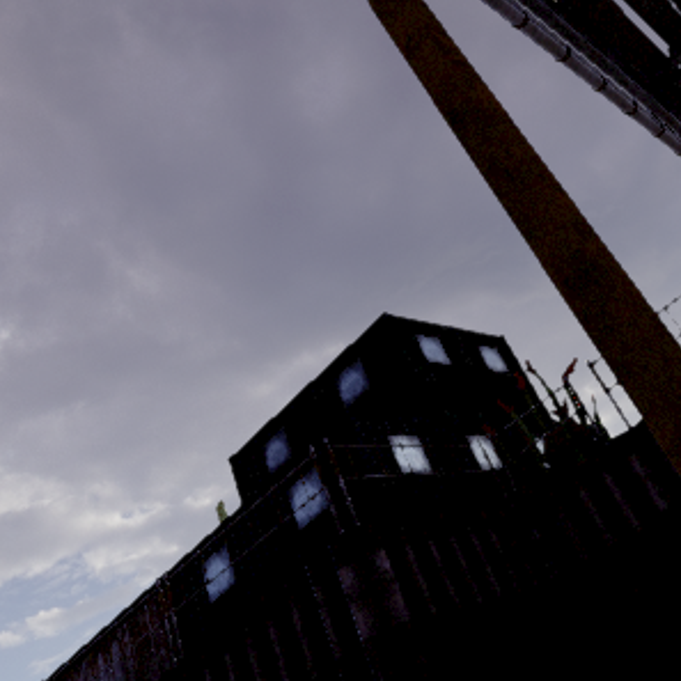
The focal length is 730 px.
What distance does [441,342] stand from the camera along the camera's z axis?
57.0 ft

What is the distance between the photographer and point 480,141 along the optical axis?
44.1 inches

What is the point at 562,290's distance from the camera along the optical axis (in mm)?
1009

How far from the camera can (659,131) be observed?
364 cm

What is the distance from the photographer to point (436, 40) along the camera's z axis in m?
1.22

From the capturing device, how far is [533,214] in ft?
3.41
